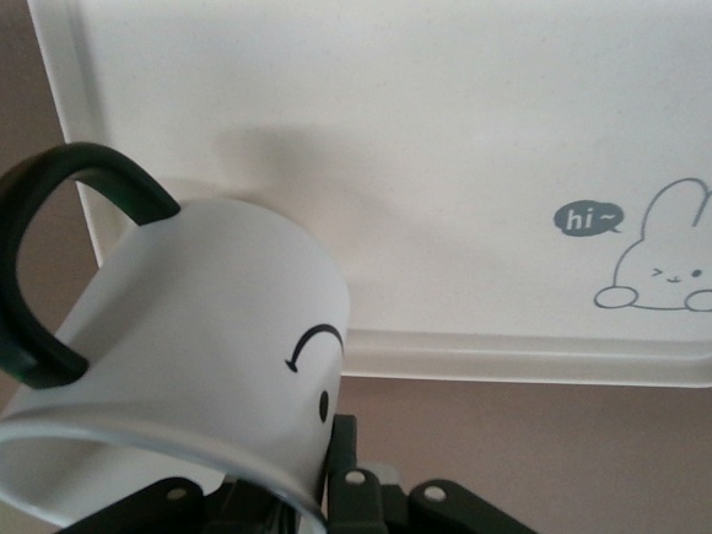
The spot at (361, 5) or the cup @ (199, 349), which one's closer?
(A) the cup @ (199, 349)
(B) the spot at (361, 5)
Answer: (A)
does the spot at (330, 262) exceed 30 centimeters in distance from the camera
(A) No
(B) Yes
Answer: (A)
